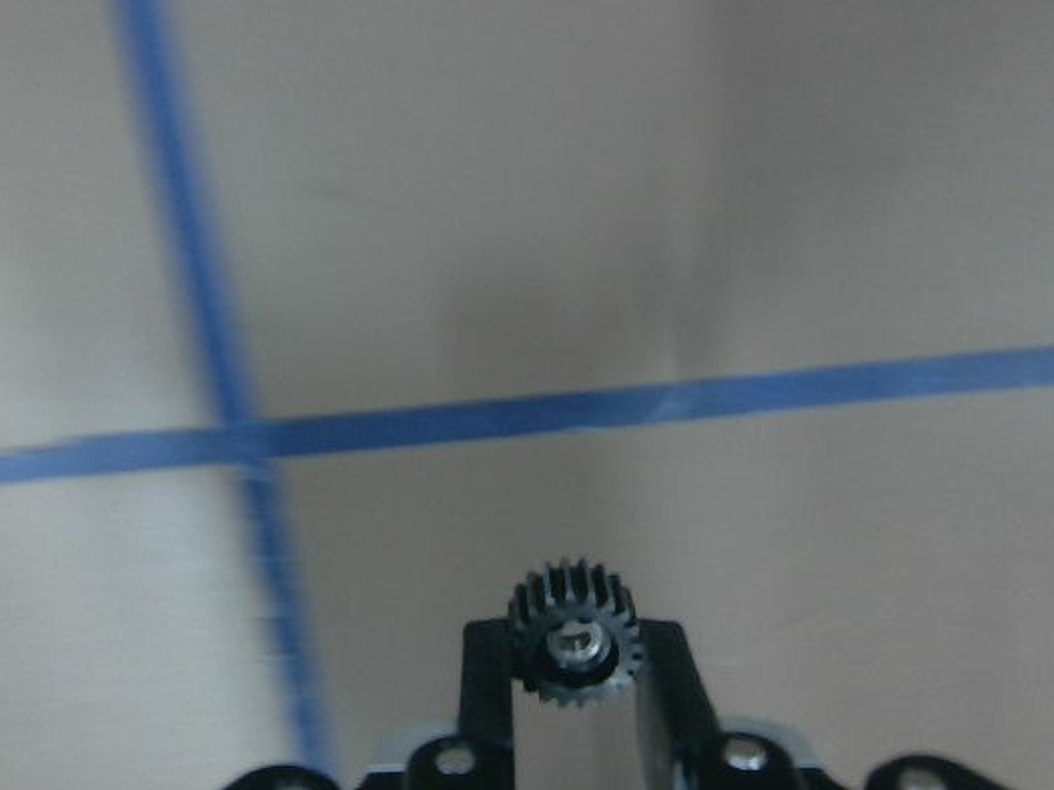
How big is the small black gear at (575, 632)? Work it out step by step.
True size ≈ 2.4 cm
Opposite edges: (570, 563), (581, 705)
Size in pixels = √((581 - 570)² + (705 - 563)²) = 142 px
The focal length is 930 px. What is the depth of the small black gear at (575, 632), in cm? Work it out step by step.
Distance from the camera = focal length × true size / size in pixels = 930 × 2.4 / 142 = 15.7 cm
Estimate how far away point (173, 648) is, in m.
0.252
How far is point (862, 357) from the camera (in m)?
0.237
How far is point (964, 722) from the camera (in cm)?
27.1
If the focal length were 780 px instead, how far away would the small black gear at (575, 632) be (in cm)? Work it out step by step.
Distance from the camera = focal length × true size / size in pixels = 780 × 2.4 / 142 = 13.2 cm
